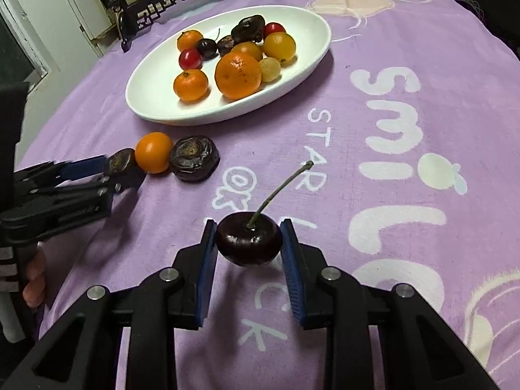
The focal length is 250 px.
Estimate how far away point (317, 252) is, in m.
0.088
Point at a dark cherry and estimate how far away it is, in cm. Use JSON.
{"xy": [249, 238], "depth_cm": 10.2}
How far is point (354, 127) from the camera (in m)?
0.189
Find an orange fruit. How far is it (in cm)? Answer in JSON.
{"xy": [153, 151], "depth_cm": 19.7}
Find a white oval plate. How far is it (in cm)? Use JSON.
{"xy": [157, 102], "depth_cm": 27.6}
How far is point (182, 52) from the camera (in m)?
0.289
